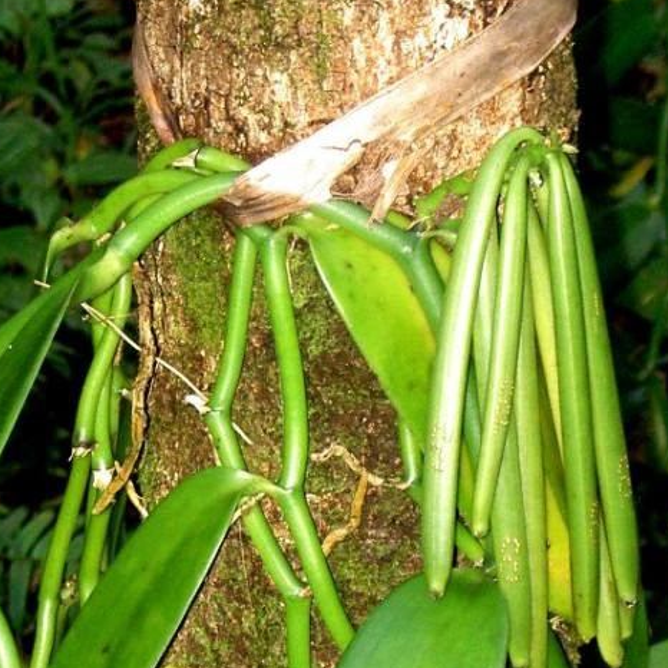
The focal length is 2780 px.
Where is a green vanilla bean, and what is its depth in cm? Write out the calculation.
Position in the image: (574, 399)
Edge pixels: (549, 155), (591, 637)
Apparent size = √((591 − 549)² + (637 − 155)²) = 484 px
Actual size ≈ 15.1 cm
Depth = focal length × actual size ÷ apparent size = 2780 × 15.1 ÷ 484 = 86.7 cm
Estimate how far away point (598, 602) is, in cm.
91.3
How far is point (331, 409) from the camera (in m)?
0.918
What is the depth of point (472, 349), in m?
0.856
